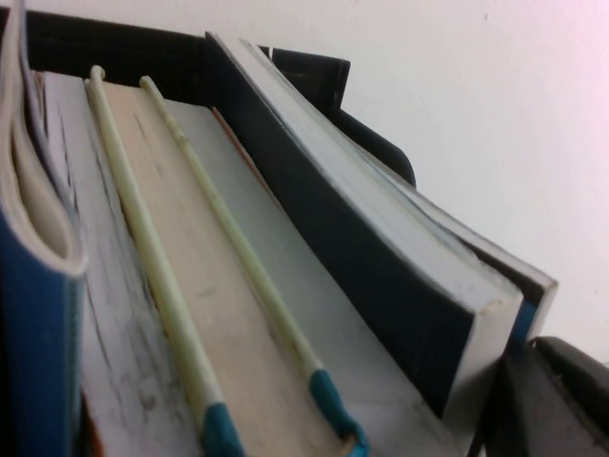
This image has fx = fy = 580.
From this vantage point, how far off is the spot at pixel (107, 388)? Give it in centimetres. roughly 9.9cm
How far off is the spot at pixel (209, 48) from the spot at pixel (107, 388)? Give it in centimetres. roughly 19.9cm
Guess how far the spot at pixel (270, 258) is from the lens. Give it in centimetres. roughly 14.3cm
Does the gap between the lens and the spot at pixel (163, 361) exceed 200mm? no
